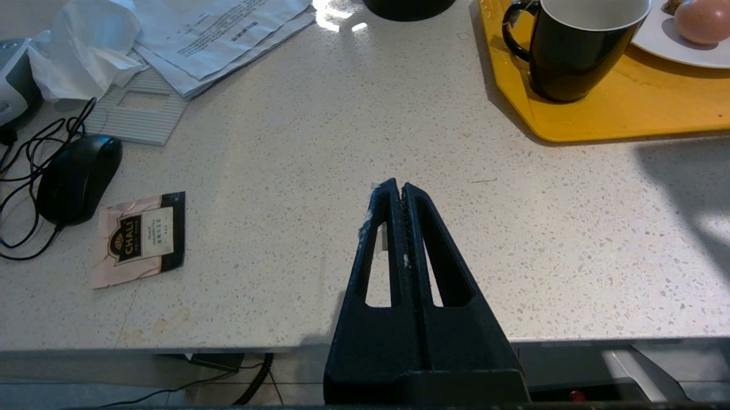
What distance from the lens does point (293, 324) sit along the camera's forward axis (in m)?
0.322

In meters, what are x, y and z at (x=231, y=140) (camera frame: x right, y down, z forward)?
(-0.156, -0.080, 0.432)

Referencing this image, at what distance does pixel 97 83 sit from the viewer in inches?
18.89

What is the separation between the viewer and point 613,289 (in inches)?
11.97

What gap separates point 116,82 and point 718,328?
69.2 cm

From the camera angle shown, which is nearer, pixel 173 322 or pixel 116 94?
pixel 173 322

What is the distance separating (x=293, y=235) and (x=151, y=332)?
155 millimetres

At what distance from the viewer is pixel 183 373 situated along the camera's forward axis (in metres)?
0.993

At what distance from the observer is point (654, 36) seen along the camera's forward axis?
1.378ft

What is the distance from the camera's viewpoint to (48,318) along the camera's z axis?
353mm

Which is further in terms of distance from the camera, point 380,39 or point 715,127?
point 380,39

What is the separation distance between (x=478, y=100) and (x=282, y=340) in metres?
0.327

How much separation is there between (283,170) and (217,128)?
4.43 inches

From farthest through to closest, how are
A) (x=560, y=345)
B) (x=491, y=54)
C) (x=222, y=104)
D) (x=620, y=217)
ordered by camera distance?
(x=222, y=104), (x=491, y=54), (x=620, y=217), (x=560, y=345)

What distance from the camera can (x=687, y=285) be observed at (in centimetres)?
29.9

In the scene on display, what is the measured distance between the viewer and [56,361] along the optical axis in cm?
64.3

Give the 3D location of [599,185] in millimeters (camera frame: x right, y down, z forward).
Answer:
(226, -22, 350)

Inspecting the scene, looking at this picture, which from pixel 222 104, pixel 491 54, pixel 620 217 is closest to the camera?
pixel 620 217

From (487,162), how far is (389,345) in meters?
0.334

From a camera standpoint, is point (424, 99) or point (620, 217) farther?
point (424, 99)

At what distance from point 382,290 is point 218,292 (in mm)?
155

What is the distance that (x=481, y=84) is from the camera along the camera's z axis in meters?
0.428

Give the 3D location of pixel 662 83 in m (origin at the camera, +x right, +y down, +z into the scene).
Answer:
(0.329, -0.138, 0.399)
